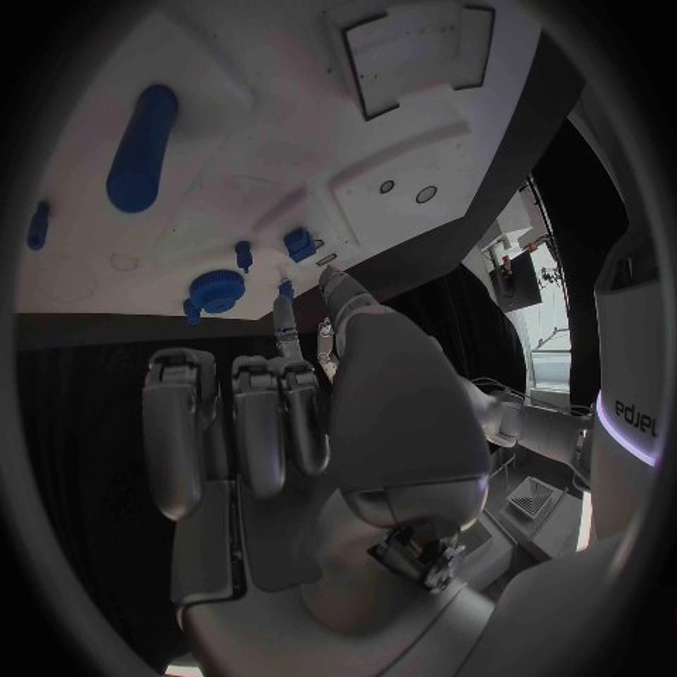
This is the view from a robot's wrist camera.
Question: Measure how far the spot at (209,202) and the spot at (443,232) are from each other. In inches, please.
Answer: 12.3 in

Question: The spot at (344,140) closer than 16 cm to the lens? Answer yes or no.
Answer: Yes

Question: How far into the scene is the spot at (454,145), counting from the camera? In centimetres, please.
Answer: 9.7 cm

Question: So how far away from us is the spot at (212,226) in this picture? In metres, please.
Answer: 0.112 m

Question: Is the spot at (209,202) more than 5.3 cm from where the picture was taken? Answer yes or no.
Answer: Yes

